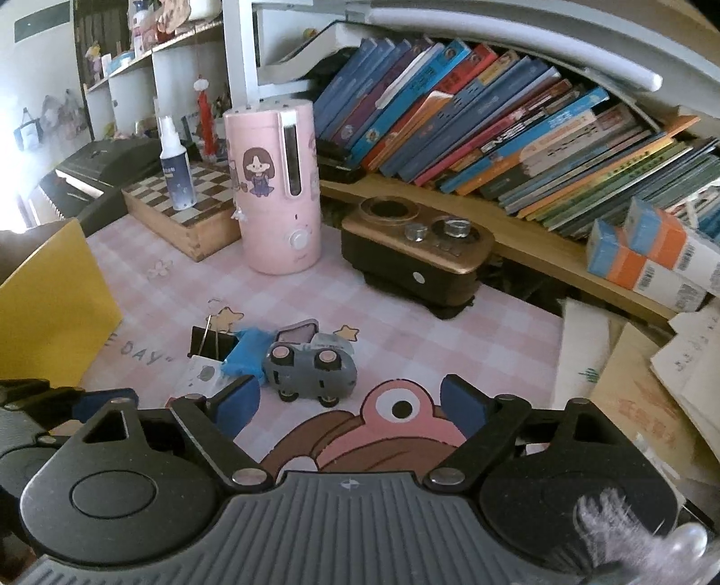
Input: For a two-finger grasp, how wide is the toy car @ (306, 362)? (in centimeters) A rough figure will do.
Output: 6
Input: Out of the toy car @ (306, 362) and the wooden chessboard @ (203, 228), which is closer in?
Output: toy car
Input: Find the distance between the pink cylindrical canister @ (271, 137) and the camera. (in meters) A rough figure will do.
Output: 0.24
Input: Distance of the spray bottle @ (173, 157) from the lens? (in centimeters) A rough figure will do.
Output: 32
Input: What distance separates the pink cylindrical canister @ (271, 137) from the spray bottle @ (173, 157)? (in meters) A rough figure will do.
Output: 0.16
